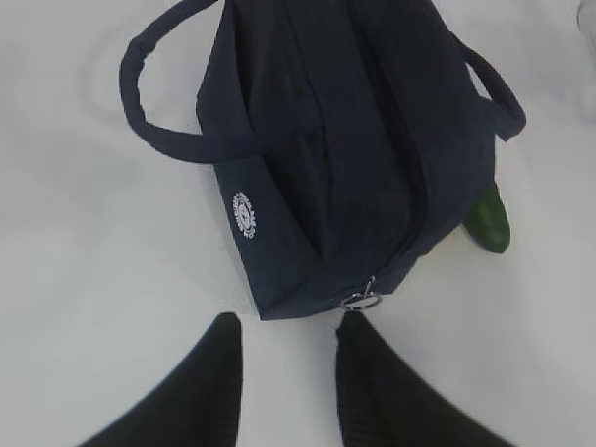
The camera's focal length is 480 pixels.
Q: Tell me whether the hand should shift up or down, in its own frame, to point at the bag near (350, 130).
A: Up.
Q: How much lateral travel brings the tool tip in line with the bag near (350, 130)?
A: Right: 3.0 centimetres.
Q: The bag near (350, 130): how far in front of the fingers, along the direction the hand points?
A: 13.8 centimetres.
